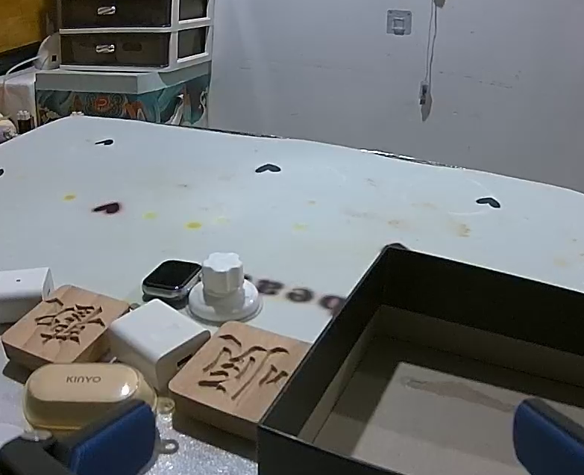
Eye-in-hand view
Question: Distance of the point at 461,81 from the lens?
Answer: 45.9 inches

Question: Distance of the point at 119,346 from the lens?
Answer: 12.7 inches

Question: Distance of the point at 223,237 from the lens?
Answer: 19.5 inches

Question: Distance of the point at 560,145 from the lens?
Answer: 44.5 inches

Question: Distance of the point at 570,293 from the lens?
Answer: 11.7 inches

Question: Distance of the point at 405,306 from the lens?
Answer: 13.7 inches

Question: What's the depth of the point at 261,439 in this frame?
Answer: 8.2 inches

